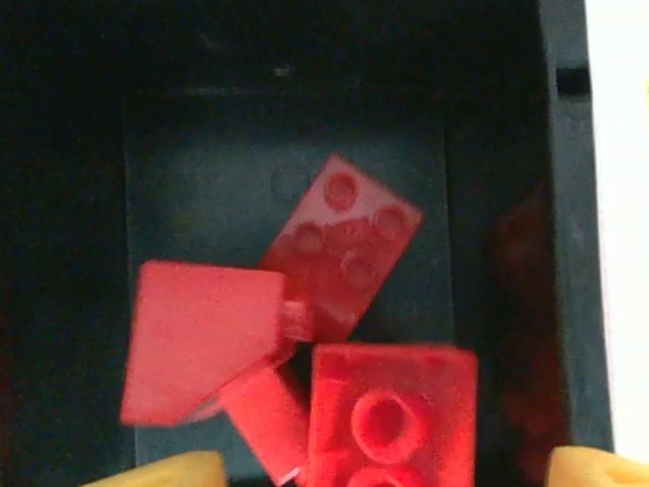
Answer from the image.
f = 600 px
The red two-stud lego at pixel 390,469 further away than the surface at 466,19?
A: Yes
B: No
B
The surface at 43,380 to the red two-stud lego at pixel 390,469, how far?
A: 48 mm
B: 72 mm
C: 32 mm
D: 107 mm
B
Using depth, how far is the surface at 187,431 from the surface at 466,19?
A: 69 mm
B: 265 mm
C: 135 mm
C
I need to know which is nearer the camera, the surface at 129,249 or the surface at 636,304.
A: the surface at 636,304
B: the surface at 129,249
A
